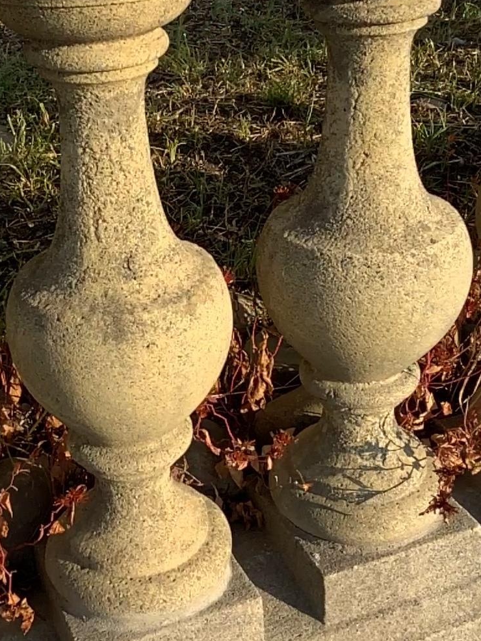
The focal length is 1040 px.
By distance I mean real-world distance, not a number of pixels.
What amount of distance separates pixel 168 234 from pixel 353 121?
0.63 ft

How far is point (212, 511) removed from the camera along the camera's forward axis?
1063 millimetres

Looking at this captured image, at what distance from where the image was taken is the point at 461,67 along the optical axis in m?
2.36

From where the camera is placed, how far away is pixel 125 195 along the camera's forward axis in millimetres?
849

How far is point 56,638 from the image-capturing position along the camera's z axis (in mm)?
1025

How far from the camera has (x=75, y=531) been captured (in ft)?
3.37

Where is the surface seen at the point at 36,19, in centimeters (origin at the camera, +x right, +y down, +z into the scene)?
(-15, -22, 74)

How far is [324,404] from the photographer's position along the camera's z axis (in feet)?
3.61

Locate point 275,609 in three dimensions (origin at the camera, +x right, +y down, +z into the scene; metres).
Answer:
(0.03, 0.29, 1.07)

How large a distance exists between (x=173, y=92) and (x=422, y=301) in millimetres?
1405

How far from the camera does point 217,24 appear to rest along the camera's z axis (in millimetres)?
2873

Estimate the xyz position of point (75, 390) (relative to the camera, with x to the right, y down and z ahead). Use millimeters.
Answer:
(-138, 58, 864)

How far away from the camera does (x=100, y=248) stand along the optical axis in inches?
33.5

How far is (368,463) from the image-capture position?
1.08 m
